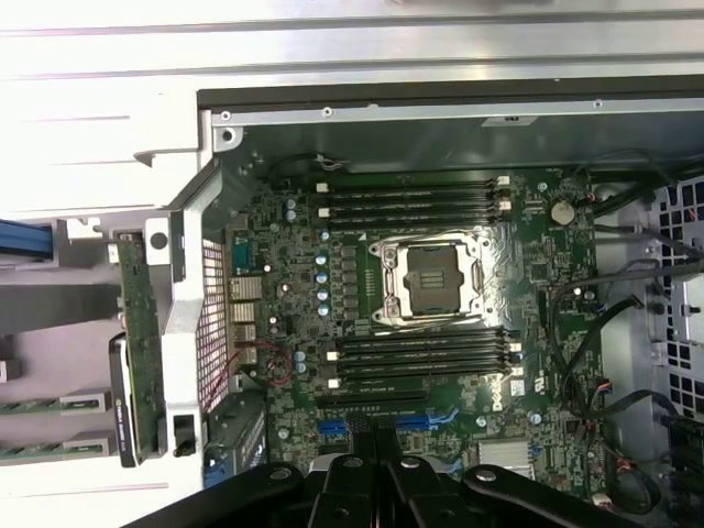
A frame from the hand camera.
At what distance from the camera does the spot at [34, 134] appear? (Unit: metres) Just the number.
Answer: 0.377
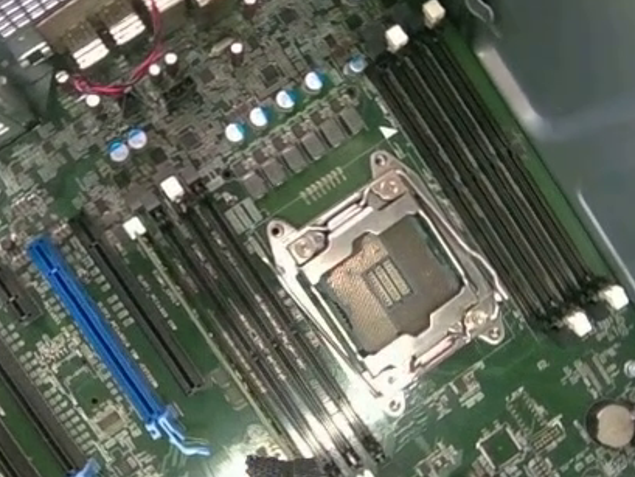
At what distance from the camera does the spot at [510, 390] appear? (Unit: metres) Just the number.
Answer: 0.293
